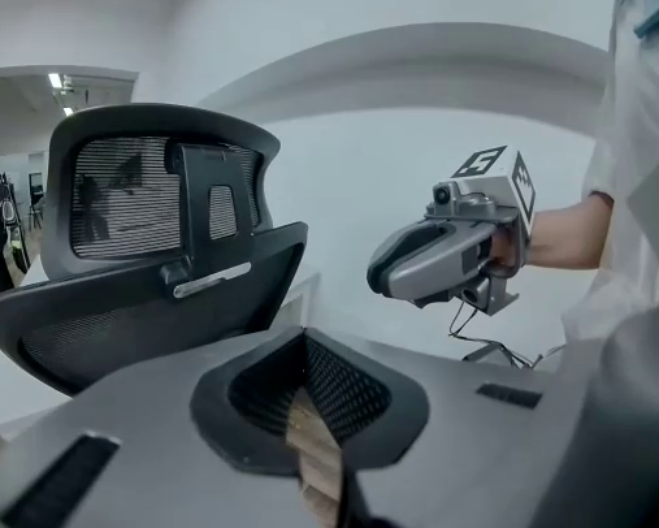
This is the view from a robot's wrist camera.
- Which is farther out, the spot at 394,316 or the spot at 406,160?
- It's the spot at 394,316.
- Which is farther out, the spot at 450,203 or the spot at 152,173?
- It's the spot at 450,203.
- Which is farther out, the spot at 380,169 or the spot at 417,278?
- It's the spot at 380,169.
- From the camera, how far is the spot at 326,295? In mm, please. No need to be exact.
- I'd say 720 millimeters.
- Work out how far the spot at 326,295 is from the spot at 406,160. In mm, please. No need to be exact.
- About 507 millimeters, straight-line.
- How far apart, point to point, are the spot at 380,169 and the spot at 152,173? In mm, please. No need to be exact.
- Roughly 478 millimeters in a straight line.
- The spot at 450,203 to the spot at 417,278, how far? In mm, please. No need to be exact.
- Roughly 103 millimeters in a straight line.
